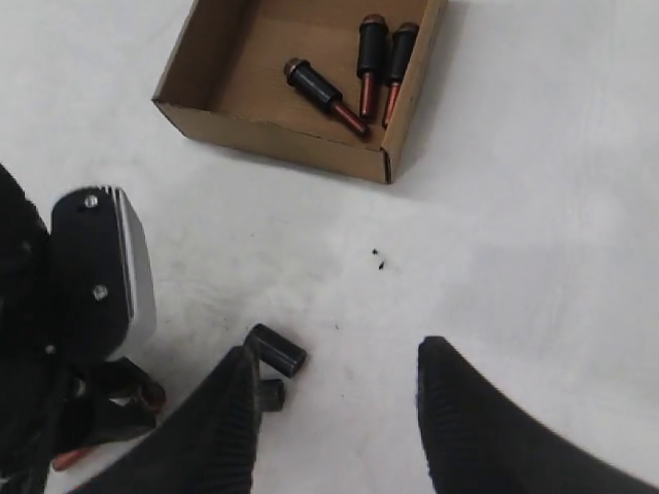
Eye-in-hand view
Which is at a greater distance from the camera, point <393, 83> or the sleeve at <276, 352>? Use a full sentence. Given point <393, 83> and the sleeve at <276, 352>, the farther one from the lens is point <393, 83>.
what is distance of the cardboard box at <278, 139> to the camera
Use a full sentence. The camera is separated from the cardboard box at <278, 139> by 30.2 centimeters.
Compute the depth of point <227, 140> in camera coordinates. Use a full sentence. From the viewpoint of this photo, point <227, 140> is 32.9 centimeters away.
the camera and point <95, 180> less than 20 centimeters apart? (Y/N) N.
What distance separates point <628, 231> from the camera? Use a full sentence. From where the picture was taken, point <628, 231> is about 29.6 centimeters away.
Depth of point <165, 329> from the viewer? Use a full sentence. Point <165, 329> has a depth from the camera of 30.9 centimeters.
